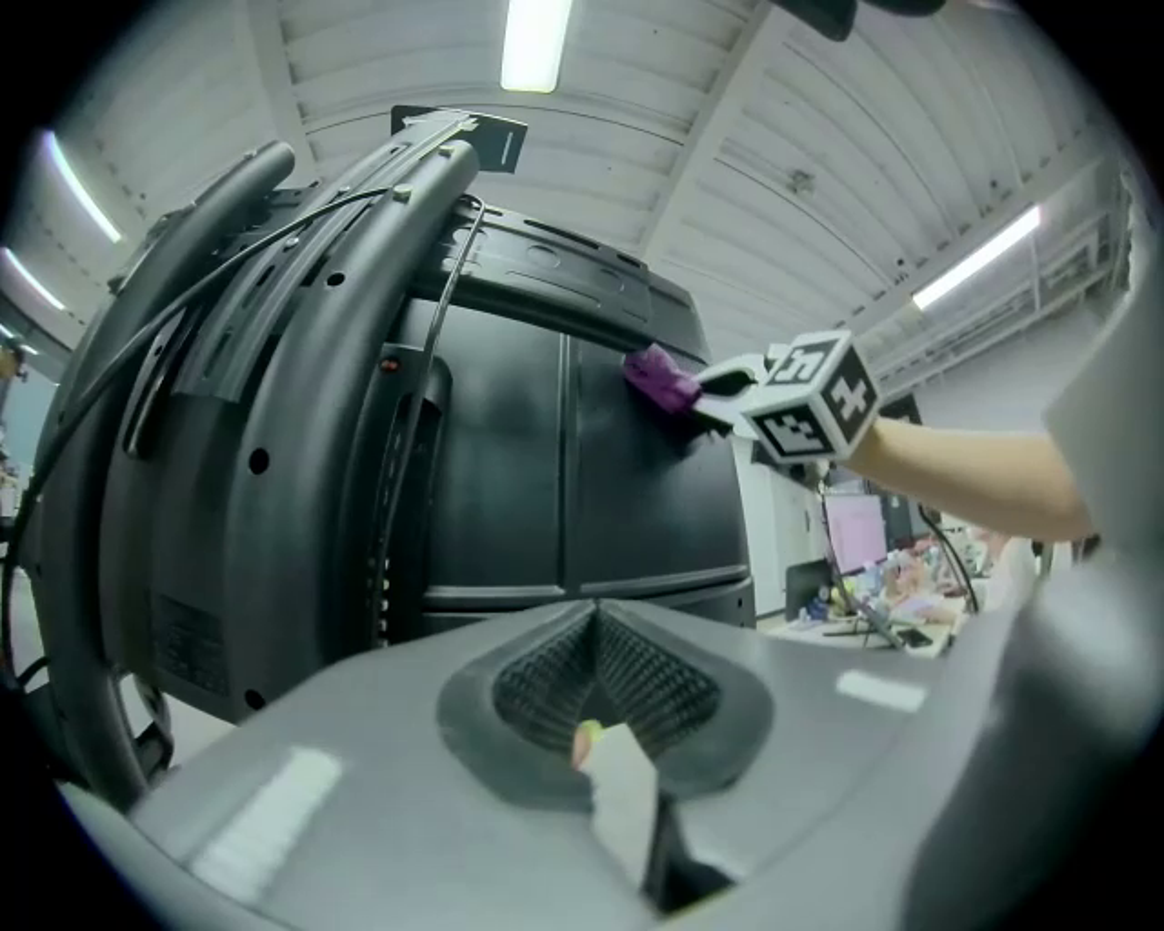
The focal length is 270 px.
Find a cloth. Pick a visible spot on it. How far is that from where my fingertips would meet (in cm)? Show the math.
Where the fingertips would meet: pixel (606, 590), depth ~ 11.0 cm
Cloth: pixel (659, 380), depth ~ 29.7 cm
Ahead = object depth - fingertip depth = 29.7 - 11.0 = 18.7 cm
Right of the fingertips ~ 7.2 cm
Down from the fingertips ~ -14.7 cm
Total distance = sqrt(ahead**2 + right**2 + down**2) = sqrt(18.7**2 + 7.2**2 + (-14.7)**2) = 24.9 cm
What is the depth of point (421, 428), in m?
0.20
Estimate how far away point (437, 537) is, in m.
0.19
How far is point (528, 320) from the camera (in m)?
0.21
